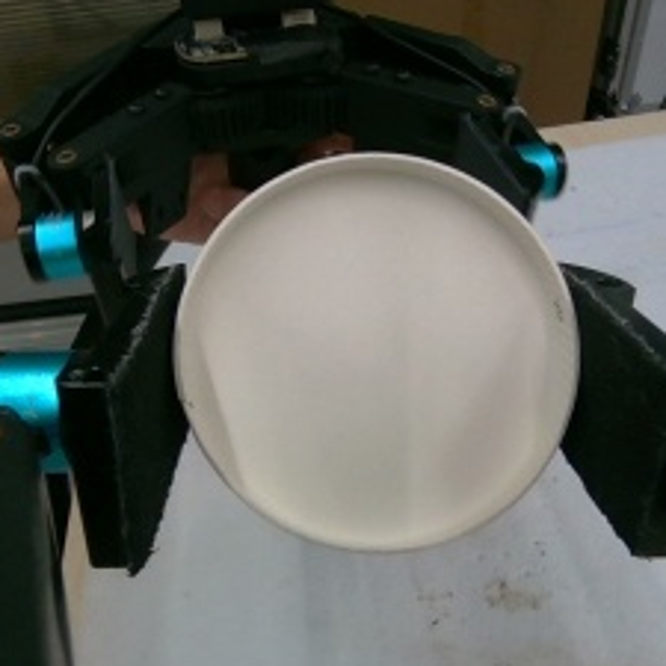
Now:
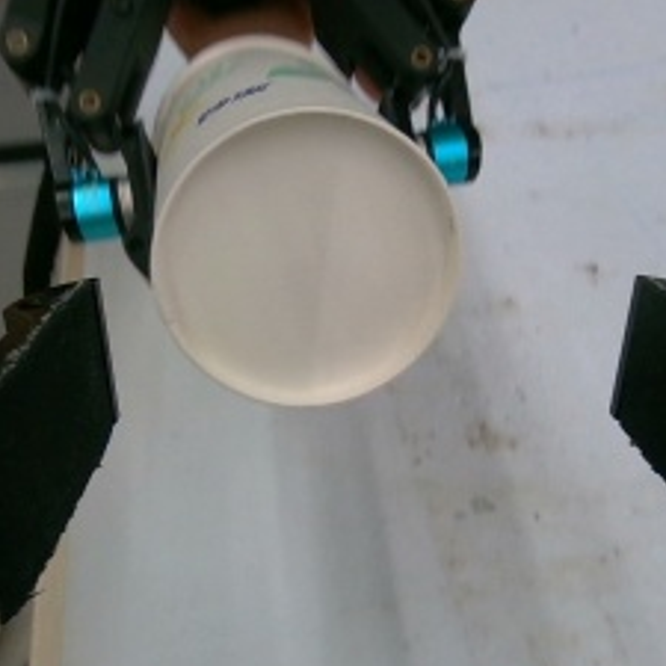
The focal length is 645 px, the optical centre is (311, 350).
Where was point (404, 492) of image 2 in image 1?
[421, 658]
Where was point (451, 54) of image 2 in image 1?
moved
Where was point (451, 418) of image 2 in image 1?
[469, 575]
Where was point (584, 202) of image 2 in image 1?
hidden
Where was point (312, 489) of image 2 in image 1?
[325, 654]
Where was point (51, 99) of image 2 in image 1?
moved
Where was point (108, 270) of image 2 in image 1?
hidden
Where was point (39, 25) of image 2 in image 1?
moved
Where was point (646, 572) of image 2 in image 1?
out of view
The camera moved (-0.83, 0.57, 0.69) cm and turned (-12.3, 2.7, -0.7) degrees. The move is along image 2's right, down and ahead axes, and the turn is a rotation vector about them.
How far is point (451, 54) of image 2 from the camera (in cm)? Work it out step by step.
Match in image 1: it moved, so can't triangulate
Estimated depth ≈ 17.8 cm
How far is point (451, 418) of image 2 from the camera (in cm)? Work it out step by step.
Match in image 1: (469, 575)
Lens distortion: small
With the camera's turn undone = (469, 575) rotated by (12.3, -2.7, 0.7) degrees = (428, 429)
Parallax in x = 428 − 451 = -23 px
Pixels from centre = 428 − 311 = 117 px
Depth = (focal length × move right − pixels from centre × move ahead) / parallax = (645 × (-0.83) − 117 × 0.69) / (-23) = (-535.35 − 80.73) / (-23) = -616.08 / (-23) = 26.8 cm
